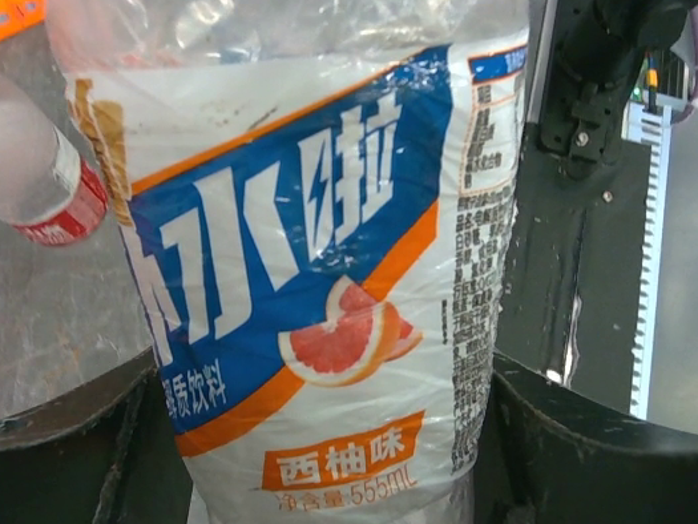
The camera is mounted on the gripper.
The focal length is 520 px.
Operator: Calculate the distance from the surface at <661, 190> to the surface at <28, 432>. (in m)
Robot: approx. 0.503 m
Operator: What distance separates the surface at <594, 330> from the camera? (in m)
Robot: approx. 0.413 m
Operator: Say the depth of the surface at <512, 265>. (in m)
Robot: approx. 0.425 m
